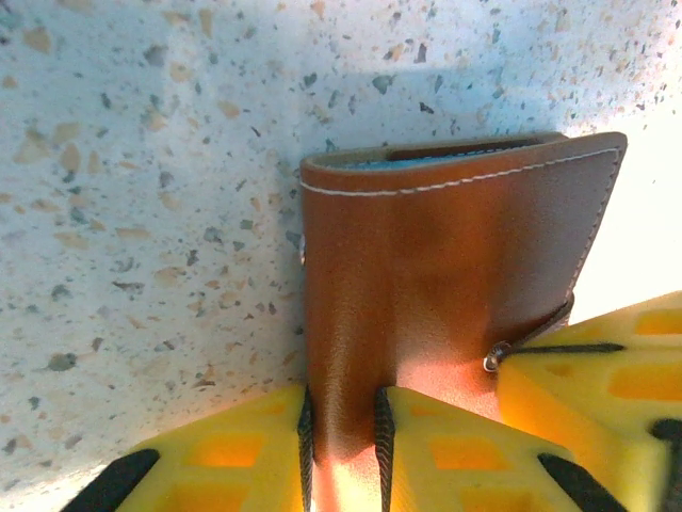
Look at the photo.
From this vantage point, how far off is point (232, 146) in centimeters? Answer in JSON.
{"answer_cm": 6.6}
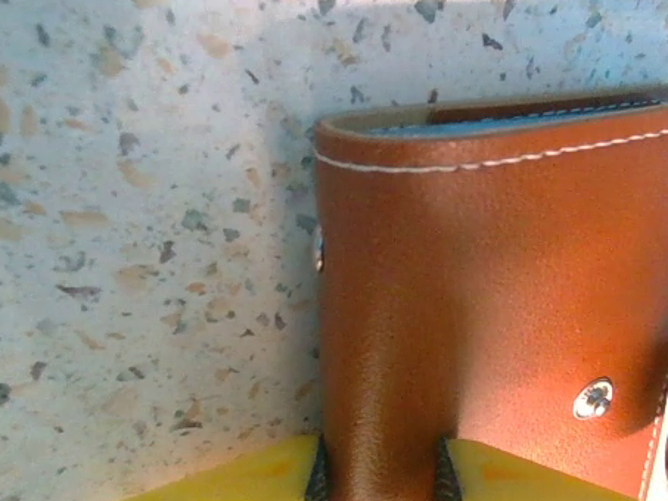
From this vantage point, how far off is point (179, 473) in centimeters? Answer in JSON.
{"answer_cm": 8.5}
